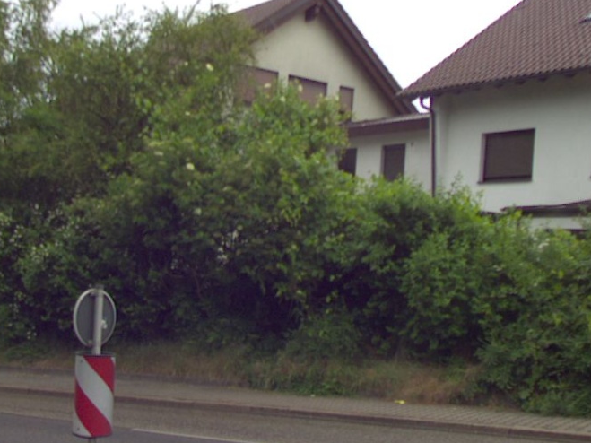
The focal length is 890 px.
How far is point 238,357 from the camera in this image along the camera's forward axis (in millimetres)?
16908

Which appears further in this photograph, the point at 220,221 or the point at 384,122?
the point at 384,122

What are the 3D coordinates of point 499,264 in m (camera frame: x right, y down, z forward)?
(3.35, 0.73, 15.63)

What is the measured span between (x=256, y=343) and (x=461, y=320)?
4400mm

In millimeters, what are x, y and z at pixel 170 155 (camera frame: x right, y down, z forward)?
(-2358, -1207, 16760)

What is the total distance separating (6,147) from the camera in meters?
22.6

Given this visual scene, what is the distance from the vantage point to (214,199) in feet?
55.5

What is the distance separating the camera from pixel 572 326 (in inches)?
545

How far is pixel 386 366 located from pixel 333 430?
4072 millimetres

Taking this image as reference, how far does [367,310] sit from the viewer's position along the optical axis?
17.6 metres

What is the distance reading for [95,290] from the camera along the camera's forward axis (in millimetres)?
19130

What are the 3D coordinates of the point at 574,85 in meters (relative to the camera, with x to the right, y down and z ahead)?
(6.88, -3.27, 24.14)

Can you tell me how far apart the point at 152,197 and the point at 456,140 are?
12.2 meters

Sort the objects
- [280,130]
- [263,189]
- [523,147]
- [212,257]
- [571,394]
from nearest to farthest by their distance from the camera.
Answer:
[571,394], [263,189], [212,257], [280,130], [523,147]

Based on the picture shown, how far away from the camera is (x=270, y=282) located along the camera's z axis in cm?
1680

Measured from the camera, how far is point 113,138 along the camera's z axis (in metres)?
20.5

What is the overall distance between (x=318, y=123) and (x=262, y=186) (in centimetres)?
381

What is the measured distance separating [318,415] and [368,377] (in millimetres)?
2127

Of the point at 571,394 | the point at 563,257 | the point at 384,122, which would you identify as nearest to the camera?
the point at 571,394

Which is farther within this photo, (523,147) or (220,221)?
(523,147)

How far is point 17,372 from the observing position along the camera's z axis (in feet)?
66.6

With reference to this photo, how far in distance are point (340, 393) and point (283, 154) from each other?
18.3 feet
